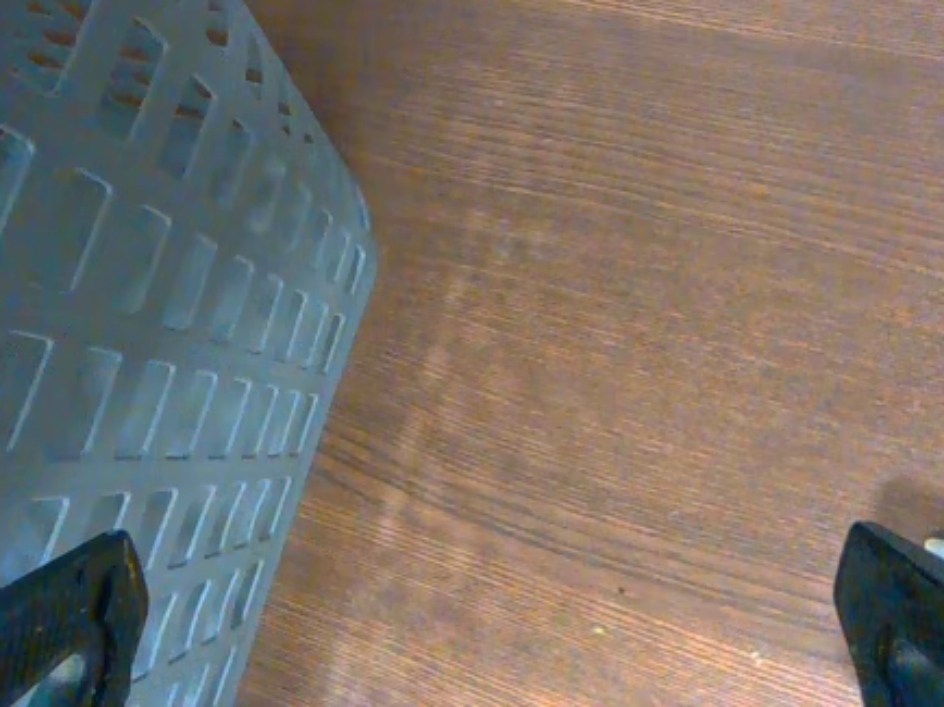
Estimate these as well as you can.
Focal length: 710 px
What vertical jog, in the end effector's frame, puts the fingertips in line with the grey slotted basket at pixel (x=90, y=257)? Answer: 0.014 m up
By how much, and which way, is the grey slotted basket off to the side of the gripper? Answer: 0.092 m left
Can you tell how far the grey slotted basket is from the camera? Answer: Approximately 0.160 m
